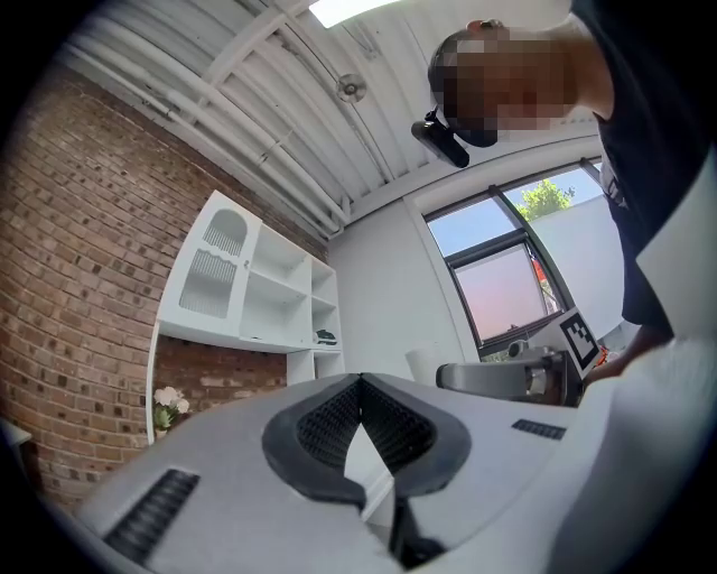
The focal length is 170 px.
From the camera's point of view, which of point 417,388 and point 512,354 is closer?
point 417,388

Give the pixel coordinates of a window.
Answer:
(504, 262)

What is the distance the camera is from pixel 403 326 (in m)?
1.321

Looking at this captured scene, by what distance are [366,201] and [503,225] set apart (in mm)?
1597

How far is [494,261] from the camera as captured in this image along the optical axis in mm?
1395

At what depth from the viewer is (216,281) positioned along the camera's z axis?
565 millimetres

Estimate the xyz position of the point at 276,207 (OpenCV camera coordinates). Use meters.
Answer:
(-0.866, -0.804, 1.528)

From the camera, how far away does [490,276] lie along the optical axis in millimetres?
1377

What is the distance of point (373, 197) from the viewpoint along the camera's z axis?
1.906 m

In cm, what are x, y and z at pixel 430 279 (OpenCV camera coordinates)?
(58.2, -5.7, 134.7)

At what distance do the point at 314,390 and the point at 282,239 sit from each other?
1.122 meters

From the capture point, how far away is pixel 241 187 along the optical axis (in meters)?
1.180

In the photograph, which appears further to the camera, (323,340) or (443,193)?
(443,193)

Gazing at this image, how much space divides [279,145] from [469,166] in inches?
76.46

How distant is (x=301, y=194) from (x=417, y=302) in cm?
141.2

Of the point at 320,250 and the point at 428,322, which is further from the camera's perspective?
the point at 320,250

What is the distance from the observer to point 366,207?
1.896 meters

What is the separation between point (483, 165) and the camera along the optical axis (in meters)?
1.438
